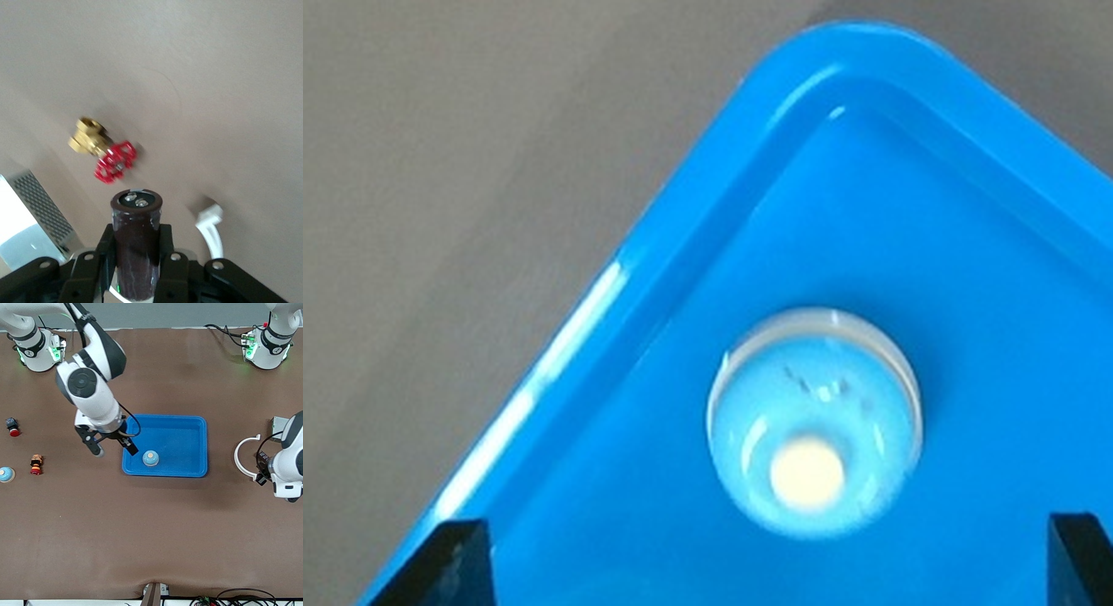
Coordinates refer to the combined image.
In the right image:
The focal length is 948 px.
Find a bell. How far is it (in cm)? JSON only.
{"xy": [818, 427], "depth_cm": 25.0}
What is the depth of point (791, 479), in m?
0.250
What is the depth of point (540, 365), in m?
0.260
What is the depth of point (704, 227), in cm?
25.5
